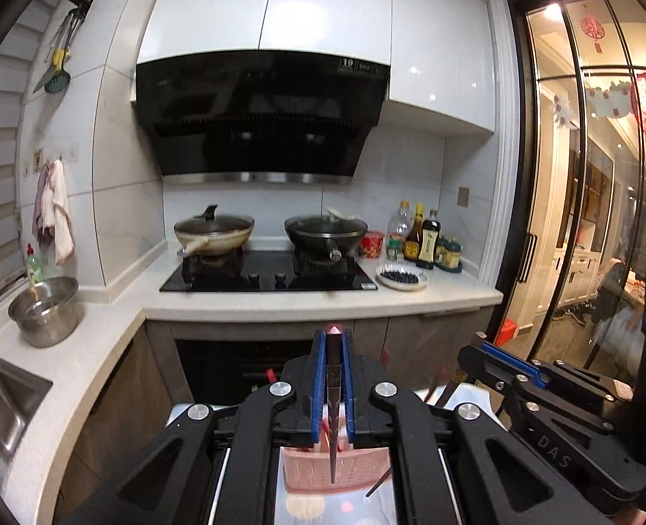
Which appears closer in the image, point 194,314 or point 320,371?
point 320,371

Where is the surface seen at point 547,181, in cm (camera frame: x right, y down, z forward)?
(170.5, -63.5, 145.2)

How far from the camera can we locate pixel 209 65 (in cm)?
64.2

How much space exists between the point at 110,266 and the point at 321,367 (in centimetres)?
91.7

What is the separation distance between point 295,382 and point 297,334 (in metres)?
0.76

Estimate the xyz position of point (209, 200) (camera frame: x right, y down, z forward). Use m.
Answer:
(-0.539, -0.297, 1.174)

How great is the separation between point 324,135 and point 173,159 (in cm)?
65.7

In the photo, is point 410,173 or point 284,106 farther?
point 410,173

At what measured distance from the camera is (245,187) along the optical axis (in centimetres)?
118.7

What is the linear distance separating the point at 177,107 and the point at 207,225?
451 mm

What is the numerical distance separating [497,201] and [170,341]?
1.33m

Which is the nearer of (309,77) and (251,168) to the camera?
(309,77)

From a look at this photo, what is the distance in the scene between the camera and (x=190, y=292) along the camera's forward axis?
2.630ft

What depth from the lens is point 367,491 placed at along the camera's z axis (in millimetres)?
311

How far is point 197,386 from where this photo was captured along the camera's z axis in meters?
0.83

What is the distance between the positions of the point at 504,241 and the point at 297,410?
3.750ft

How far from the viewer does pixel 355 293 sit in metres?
0.89

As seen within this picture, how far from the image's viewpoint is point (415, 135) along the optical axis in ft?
4.05

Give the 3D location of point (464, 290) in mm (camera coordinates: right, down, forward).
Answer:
(561, 110, 958)

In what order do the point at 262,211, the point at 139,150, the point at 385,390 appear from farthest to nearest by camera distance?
the point at 262,211 > the point at 139,150 > the point at 385,390

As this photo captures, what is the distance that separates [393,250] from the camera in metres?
1.25

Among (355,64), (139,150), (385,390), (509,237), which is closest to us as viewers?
(385,390)

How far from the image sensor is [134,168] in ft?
2.61
